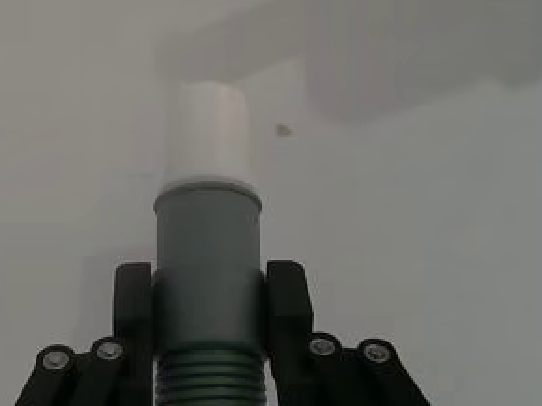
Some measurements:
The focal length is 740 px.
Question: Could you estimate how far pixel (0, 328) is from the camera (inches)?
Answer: 7.4 inches

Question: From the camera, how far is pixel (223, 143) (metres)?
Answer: 0.160 metres

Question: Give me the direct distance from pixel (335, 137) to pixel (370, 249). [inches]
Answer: 1.5 inches

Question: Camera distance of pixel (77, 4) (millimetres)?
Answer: 246 millimetres

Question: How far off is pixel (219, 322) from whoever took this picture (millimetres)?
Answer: 145 millimetres

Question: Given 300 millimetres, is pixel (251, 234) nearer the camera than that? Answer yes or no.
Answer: Yes

